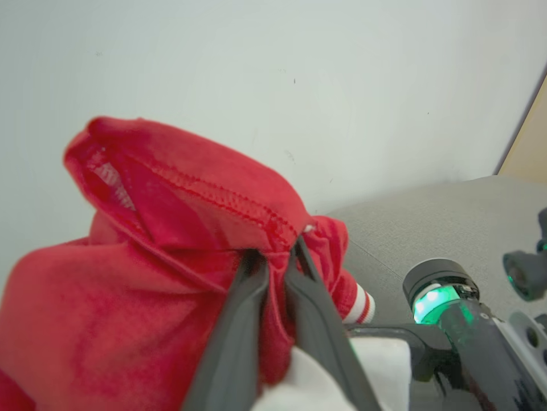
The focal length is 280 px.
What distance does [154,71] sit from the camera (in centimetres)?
45.1

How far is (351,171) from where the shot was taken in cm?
83.4

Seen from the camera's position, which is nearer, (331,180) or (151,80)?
(151,80)

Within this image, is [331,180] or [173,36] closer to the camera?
[173,36]

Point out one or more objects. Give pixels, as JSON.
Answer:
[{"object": "clothing", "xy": [133, 296]}]

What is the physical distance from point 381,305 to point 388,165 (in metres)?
0.560

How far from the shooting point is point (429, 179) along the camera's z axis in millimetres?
1120

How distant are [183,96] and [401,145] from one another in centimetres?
71.1

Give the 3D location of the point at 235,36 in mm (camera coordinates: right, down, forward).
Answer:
(-68, -297, 496)

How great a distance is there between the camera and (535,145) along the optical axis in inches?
51.94

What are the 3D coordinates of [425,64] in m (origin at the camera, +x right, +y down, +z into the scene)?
(0.431, -0.400, 0.796)

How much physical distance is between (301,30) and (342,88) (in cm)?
17.5

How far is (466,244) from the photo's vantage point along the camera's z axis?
1.797ft

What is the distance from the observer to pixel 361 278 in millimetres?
529

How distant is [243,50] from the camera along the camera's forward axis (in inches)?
20.24

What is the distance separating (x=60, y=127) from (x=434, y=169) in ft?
3.892

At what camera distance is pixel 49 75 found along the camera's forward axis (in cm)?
38.0

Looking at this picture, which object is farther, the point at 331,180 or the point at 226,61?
the point at 331,180
